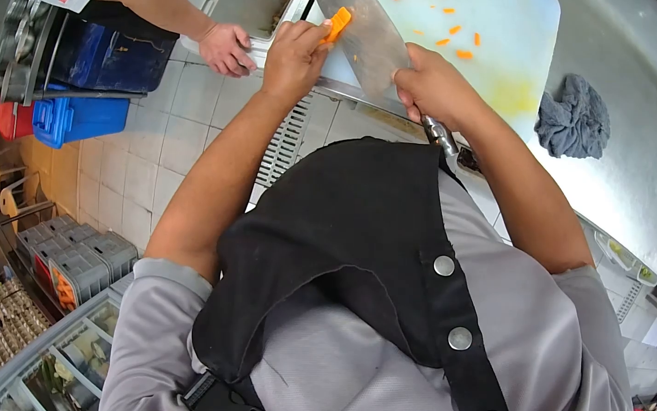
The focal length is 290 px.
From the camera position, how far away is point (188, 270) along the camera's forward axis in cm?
24.3

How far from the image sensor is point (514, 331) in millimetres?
138

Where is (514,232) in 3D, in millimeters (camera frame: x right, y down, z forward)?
(221, 30, 286)

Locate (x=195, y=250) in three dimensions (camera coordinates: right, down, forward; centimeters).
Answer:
(-13.8, 4.5, 26.9)

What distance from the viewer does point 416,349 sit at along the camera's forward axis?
14.3 centimetres

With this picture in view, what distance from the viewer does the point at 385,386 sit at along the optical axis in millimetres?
123

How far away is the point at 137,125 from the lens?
130.1 centimetres

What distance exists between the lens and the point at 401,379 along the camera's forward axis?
12.4 cm

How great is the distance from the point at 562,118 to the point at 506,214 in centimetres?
23.7

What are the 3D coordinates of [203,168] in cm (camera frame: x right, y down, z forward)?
(-14.5, -4.4, 30.5)

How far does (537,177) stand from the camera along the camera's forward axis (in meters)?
0.246

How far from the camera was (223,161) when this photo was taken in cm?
31.6

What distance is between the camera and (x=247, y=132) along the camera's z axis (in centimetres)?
33.9

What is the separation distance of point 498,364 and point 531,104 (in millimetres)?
405
